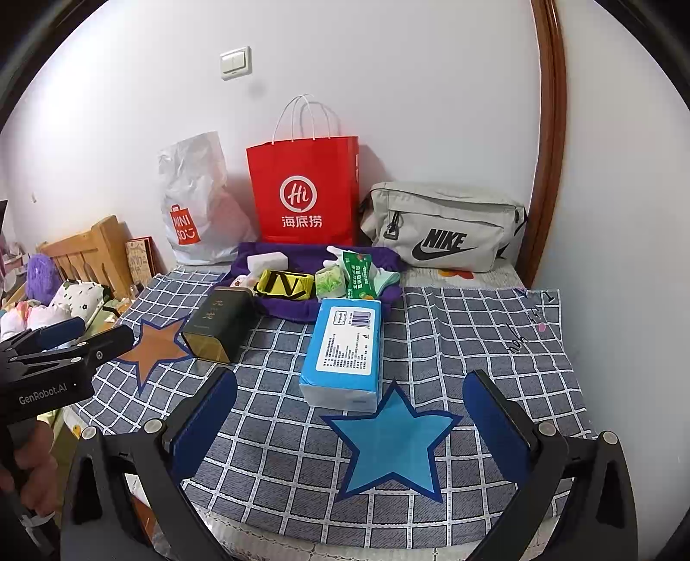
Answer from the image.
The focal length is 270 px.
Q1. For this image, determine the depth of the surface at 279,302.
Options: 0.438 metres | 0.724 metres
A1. 0.438 metres

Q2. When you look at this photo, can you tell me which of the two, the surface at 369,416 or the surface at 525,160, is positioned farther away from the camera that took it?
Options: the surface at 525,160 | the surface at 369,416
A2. the surface at 525,160

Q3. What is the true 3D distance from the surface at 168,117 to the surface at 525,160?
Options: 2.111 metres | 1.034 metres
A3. 1.034 metres

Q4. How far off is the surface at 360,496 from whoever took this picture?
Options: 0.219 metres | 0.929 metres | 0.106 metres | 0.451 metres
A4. 0.219 metres

